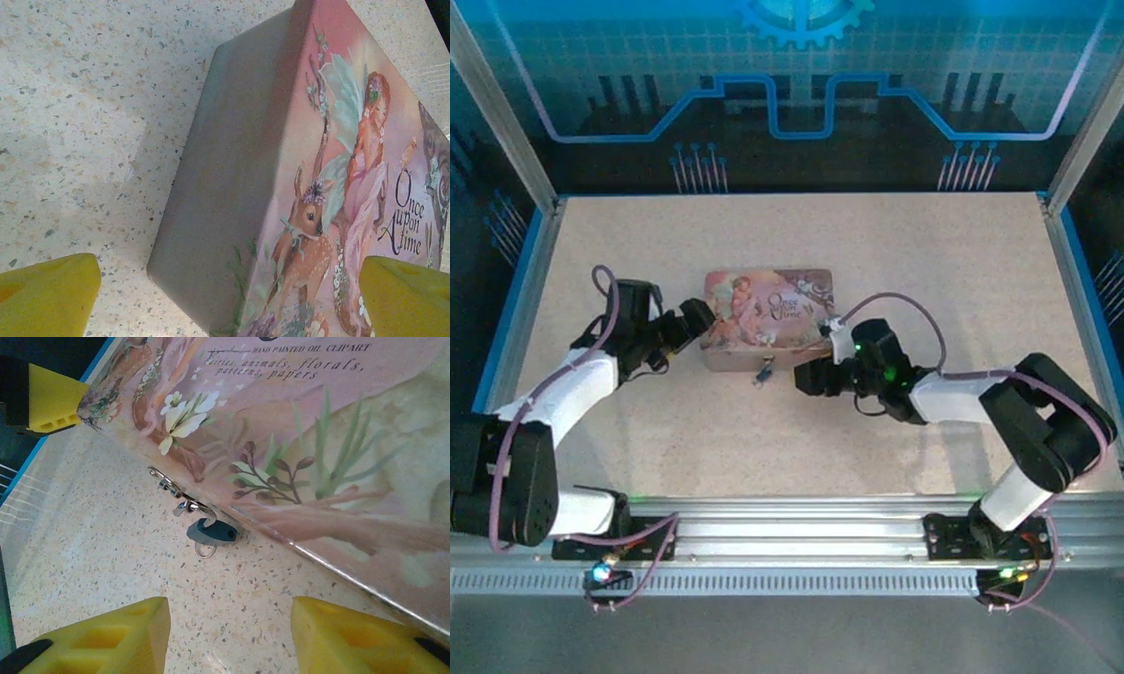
Is the padlock seen at (211,532) positioned to the left or right of the gripper in this frame?
left

Distance from the jaw tips to the padlock seen at (211,532) along the approach axis?
0.068 m

